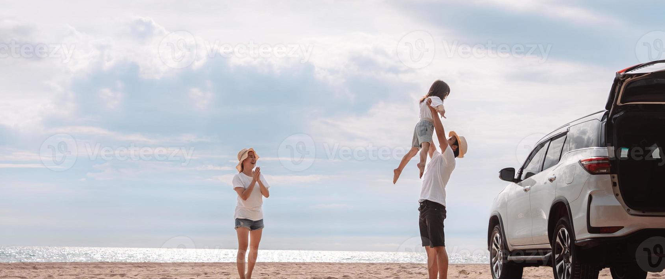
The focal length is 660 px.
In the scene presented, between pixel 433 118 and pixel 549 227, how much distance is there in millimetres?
1771

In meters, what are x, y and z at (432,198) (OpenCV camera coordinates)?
(1.04, 0.61, 6.83)

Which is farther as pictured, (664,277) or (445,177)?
(664,277)

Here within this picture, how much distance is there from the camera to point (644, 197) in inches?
253

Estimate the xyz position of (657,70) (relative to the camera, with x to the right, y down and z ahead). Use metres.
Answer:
(2.99, -0.63, 6.01)

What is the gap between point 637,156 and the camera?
6.48 m

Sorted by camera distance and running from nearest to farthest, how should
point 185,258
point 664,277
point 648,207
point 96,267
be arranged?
1. point 648,207
2. point 664,277
3. point 96,267
4. point 185,258

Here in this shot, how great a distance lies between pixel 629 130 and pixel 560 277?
1713 mm

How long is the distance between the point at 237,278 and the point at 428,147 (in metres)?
3.89

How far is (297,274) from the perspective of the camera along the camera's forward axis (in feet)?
34.0

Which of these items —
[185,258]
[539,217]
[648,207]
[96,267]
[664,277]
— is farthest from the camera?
[185,258]

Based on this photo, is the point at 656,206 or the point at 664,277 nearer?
the point at 656,206

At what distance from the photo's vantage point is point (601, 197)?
6.08 metres

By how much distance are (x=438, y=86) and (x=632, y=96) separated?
6.20 ft

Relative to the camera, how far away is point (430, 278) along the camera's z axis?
23.3 feet

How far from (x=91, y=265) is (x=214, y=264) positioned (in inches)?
117

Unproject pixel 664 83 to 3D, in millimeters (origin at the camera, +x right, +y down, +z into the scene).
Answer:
(3289, -555, 6470)

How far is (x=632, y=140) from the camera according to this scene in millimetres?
6842

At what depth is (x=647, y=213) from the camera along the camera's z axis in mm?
6074

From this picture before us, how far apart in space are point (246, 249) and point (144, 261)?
280 inches

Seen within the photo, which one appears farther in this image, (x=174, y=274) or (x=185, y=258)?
(x=185, y=258)

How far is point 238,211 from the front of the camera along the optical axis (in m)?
8.19

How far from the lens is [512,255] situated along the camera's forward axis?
330 inches
